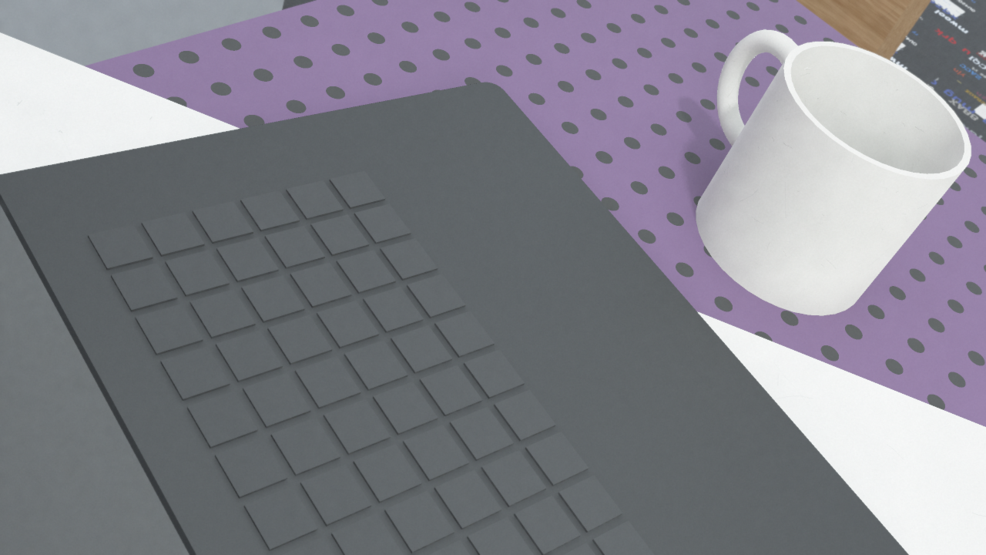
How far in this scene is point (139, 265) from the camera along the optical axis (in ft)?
1.26

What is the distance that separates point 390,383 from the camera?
385 mm

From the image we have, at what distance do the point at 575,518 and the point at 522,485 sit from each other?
20 mm

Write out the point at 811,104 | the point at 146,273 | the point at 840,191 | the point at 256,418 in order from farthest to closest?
the point at 811,104 > the point at 840,191 > the point at 146,273 > the point at 256,418

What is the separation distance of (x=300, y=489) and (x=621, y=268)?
0.566ft

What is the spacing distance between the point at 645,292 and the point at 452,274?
81 millimetres

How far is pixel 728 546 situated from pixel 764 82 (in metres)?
0.31

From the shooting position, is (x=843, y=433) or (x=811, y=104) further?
(x=811, y=104)

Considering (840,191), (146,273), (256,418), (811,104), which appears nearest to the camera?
(256,418)

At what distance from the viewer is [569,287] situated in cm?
44.5

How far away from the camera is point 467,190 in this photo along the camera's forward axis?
0.46 metres

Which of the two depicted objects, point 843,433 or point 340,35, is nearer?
point 843,433

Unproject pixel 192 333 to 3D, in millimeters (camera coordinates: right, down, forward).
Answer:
(-97, 18, 372)

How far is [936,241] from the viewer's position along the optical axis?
22.38 inches

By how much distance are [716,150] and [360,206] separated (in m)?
0.20

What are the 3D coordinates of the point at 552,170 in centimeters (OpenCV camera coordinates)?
(2.5, -4.6, 49.0)

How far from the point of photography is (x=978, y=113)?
7.869 feet

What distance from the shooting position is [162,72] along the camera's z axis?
47.3cm

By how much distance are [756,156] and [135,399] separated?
26.6 cm

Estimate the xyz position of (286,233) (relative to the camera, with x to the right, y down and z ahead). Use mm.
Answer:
(-74, -16, 415)

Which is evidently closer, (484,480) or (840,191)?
(484,480)

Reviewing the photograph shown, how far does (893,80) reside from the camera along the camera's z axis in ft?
1.64

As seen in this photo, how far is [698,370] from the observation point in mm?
436
